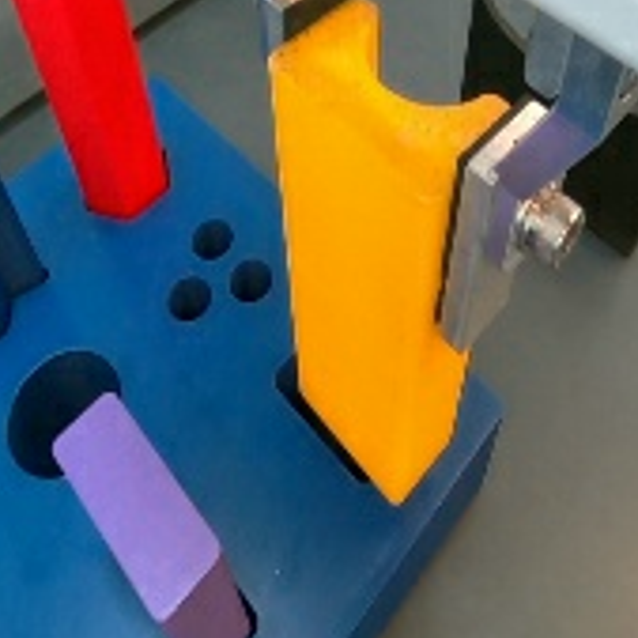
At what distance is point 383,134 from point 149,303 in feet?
0.530

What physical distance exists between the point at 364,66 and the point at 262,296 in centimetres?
15.7

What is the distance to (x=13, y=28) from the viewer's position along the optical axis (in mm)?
386

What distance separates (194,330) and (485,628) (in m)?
0.150

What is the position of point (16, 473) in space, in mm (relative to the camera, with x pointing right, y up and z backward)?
(-111, -43, -219)

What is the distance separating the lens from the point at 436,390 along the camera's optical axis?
158 millimetres

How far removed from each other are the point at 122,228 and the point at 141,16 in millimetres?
200

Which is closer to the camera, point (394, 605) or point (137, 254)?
point (394, 605)

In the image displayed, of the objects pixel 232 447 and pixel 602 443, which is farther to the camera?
pixel 602 443

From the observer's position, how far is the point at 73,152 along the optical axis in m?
0.262

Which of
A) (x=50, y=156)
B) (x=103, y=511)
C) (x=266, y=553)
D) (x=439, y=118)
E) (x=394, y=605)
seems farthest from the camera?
(x=50, y=156)

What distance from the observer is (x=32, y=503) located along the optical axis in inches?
8.40

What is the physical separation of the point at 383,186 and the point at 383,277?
0.018 m

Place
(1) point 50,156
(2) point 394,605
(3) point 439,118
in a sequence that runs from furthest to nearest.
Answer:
(1) point 50,156
(2) point 394,605
(3) point 439,118

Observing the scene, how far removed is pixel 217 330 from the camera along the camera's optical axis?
24.6cm

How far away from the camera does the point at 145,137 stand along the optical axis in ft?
0.868

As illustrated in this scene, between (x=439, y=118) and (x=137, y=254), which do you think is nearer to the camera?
(x=439, y=118)

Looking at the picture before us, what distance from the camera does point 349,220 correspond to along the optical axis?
0.134 m

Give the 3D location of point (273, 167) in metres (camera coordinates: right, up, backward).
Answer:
(-0.027, 0.069, -0.364)

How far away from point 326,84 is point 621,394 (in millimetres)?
221

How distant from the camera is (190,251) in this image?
10.51 inches

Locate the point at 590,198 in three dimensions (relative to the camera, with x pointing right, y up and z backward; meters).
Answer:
(0.150, 0.050, -0.320)

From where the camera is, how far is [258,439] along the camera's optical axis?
0.221 meters
